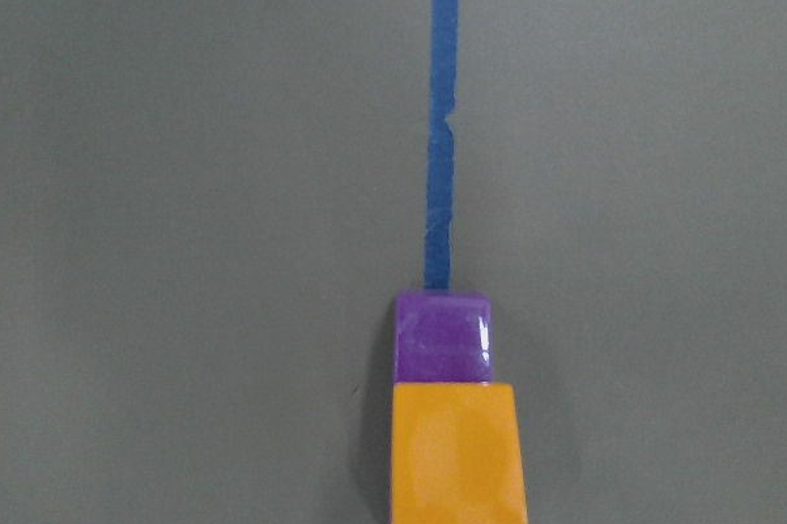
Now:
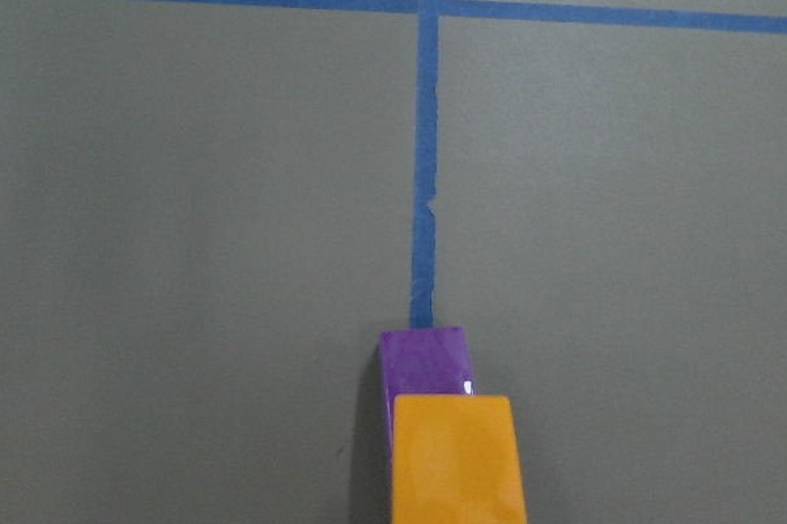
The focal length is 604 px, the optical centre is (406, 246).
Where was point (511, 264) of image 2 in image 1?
[540, 190]
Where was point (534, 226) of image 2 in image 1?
[569, 143]
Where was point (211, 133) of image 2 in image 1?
[187, 35]
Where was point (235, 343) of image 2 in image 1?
[240, 283]
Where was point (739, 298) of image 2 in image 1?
out of view
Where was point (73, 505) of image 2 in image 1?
[98, 443]
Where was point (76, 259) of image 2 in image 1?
[58, 193]
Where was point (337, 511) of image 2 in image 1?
[355, 448]
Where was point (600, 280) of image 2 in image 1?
[641, 206]
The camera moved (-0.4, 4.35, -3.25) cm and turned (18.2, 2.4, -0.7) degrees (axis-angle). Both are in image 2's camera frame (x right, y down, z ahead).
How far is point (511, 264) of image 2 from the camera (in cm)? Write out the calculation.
Match in image 1: (540, 190)
Lens distortion: small
Without the rotation = (540, 190) rotated by (-18.2, -2.4, 0.7) degrees = (516, 386)
Disparity in y = 386 - 264 = 122 px
Pixels from centre = 386 - 246 = 140 px
Depth = (focal length × move down - pixels from centre × move ahead) / disparity = (604 × 4.35 - 140 × (-3.25)) / 122 = (2627.4 - (-455)) / 122 = 3082.4 / 122 = 25.3 cm
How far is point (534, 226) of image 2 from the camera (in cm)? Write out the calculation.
Match in image 1: (569, 143)
Lens distortion: small
Without the rotation = (569, 143) rotated by (-18.2, -2.4, 0.7) degrees = (542, 338)
Disparity in y = 338 - 226 = 112 px
Pixels from centre = 338 - 246 = 92 px
Depth = (focal length × move down - pixels from centre × move ahead) / disparity = (604 × 4.35 - 92 × (-3.25)) / 112 = (2627.4 - (-299)) / 112 = 2926.4 / 112 = 26.1 cm
